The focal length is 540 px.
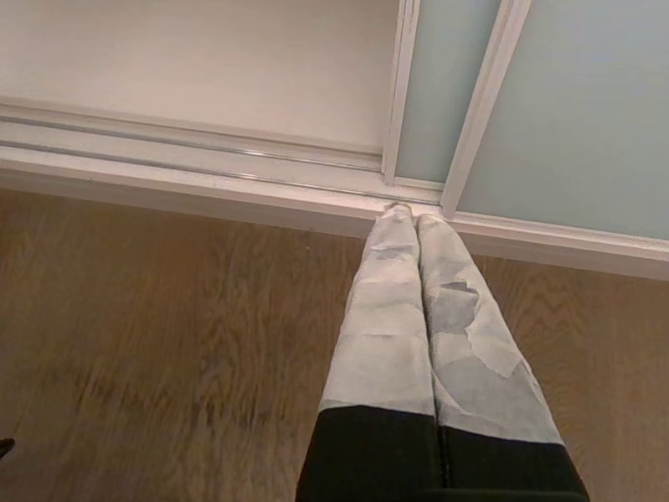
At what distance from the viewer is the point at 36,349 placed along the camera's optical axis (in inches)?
29.07

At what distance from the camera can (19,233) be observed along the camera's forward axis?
0.816 m

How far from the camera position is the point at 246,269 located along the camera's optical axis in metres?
0.792

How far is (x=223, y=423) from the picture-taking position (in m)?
0.695

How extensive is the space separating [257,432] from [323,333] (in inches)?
6.12

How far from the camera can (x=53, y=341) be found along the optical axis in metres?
0.743

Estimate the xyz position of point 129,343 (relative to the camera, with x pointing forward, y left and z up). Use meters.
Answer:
(0.742, 0.278, -0.126)

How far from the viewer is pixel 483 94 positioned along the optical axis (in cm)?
53.3

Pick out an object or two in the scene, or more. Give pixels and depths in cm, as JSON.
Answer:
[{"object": "pale grey-green sliding wardrobe door", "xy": [661, 80], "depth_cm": 48.7}]

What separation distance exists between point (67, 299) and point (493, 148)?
0.608m

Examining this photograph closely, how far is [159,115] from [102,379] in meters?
0.383

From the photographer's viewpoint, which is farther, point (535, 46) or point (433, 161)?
point (433, 161)

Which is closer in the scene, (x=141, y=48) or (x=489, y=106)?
(x=489, y=106)

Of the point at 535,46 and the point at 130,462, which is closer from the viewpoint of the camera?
the point at 535,46

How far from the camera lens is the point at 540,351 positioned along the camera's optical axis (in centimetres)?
73.8

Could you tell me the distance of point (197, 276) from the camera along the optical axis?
786mm

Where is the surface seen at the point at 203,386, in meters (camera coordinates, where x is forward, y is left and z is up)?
(0.716, 0.173, -0.180)

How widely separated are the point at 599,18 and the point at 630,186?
255mm
